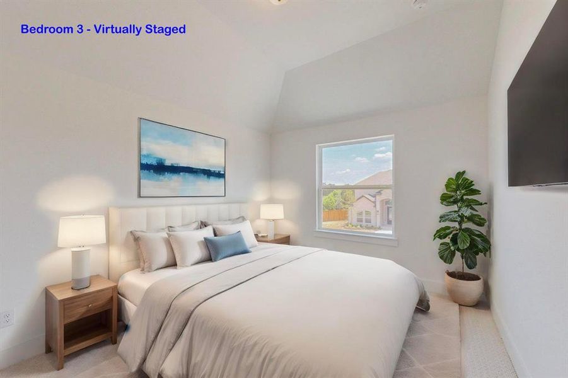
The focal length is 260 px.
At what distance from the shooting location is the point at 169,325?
1.69 m

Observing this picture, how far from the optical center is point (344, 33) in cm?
287

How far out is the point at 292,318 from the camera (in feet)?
4.78

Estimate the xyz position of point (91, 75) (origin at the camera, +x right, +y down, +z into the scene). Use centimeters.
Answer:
(-184, -108, 245)

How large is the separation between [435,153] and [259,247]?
8.49 ft

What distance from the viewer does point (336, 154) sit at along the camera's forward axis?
168 inches

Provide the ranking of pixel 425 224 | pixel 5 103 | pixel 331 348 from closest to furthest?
pixel 331 348
pixel 5 103
pixel 425 224

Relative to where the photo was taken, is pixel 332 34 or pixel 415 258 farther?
pixel 415 258

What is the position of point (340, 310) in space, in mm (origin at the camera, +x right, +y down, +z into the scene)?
(344, 739, 1552)

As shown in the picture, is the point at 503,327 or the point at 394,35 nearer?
the point at 503,327

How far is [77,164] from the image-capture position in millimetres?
2387

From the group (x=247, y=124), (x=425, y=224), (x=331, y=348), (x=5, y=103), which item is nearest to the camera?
(x=331, y=348)

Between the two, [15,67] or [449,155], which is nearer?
[15,67]

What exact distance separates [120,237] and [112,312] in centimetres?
68

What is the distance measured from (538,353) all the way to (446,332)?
957mm

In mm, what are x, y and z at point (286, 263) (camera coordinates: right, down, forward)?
(25, 725, 2508)

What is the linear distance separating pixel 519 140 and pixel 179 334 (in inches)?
95.2

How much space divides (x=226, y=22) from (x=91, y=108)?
1.61 m

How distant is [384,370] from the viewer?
1220 mm

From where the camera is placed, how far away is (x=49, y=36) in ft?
6.89

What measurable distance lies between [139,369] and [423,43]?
4.03m

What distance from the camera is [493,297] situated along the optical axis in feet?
8.79

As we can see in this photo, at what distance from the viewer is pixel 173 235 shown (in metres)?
2.60
